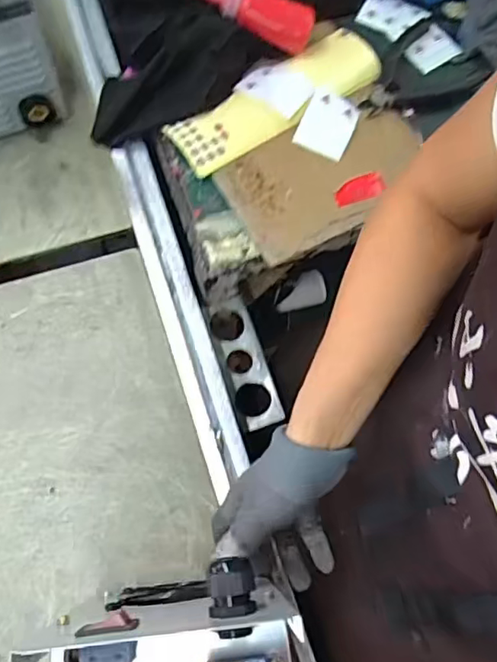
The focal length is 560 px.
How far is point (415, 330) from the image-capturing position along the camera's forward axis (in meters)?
0.418

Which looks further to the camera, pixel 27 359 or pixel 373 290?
pixel 27 359

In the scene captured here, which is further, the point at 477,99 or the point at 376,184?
the point at 376,184

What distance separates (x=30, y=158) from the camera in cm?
62.1

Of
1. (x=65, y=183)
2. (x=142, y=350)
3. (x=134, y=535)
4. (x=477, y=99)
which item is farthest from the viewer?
(x=65, y=183)

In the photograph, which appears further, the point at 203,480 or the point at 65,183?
the point at 65,183

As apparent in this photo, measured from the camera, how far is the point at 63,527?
0.502 m

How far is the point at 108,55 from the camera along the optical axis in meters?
0.713

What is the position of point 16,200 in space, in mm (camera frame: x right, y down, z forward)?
(-257, -144, 606)

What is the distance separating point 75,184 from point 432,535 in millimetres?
502

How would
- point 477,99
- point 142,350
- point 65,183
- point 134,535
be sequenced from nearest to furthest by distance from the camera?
1. point 477,99
2. point 134,535
3. point 142,350
4. point 65,183

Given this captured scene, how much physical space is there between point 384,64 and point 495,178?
14.29 inches

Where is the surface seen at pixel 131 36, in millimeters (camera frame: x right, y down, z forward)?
(-131, -330, 613)

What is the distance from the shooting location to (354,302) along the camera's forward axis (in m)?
0.416

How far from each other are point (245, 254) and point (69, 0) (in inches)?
16.49

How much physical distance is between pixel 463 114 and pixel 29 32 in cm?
40.3

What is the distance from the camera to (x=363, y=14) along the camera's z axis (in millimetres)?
706

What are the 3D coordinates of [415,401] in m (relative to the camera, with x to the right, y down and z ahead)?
(0.126, 0.053, 0.424)

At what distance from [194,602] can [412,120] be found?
55.2cm

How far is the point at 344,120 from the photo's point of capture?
0.635 meters

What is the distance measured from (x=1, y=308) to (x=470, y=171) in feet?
1.474

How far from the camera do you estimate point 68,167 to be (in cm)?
62.9

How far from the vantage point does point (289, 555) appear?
0.471 metres
